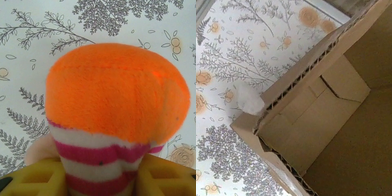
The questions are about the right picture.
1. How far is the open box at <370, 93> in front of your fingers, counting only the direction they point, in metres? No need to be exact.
0.27 metres.
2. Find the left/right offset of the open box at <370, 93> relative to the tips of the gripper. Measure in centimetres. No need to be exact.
15 centimetres right.
